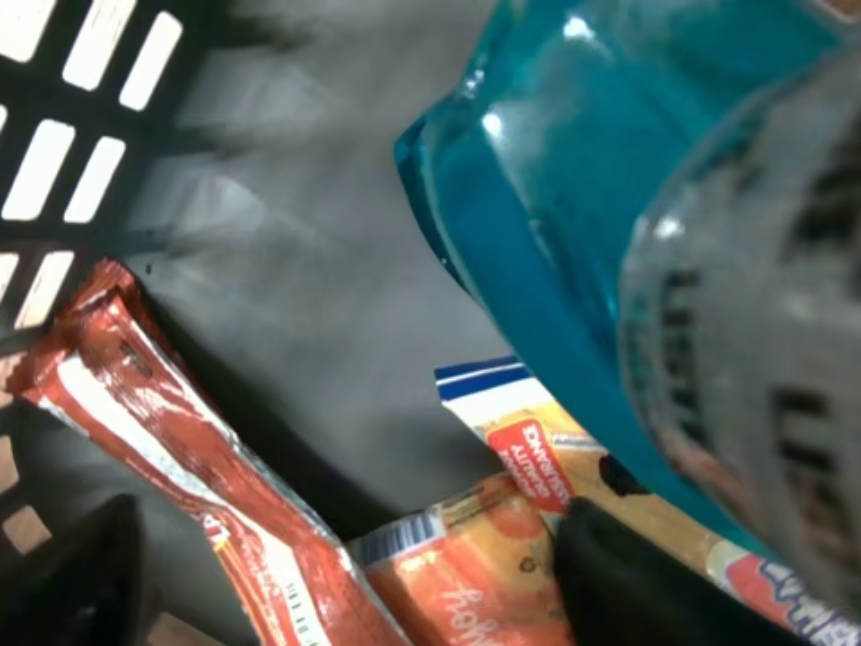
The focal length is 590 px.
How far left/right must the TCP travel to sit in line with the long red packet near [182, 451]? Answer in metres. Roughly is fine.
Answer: Approximately 0.05m left.
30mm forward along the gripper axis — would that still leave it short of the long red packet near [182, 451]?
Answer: Yes.
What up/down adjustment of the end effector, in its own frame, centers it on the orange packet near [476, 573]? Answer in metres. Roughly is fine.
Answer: Move 0.07m down.
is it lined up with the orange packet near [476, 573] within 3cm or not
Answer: No.
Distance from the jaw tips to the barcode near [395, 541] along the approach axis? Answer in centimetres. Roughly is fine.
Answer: Roughly 6cm.
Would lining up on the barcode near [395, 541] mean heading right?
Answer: Yes.
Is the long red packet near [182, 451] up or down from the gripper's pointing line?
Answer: Move down.
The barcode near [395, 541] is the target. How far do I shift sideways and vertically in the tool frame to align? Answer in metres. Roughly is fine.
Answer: The gripper should go 0.02m right and 0.07m down.
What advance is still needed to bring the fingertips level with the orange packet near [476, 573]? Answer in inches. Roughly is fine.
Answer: 2in in the pointing direction.
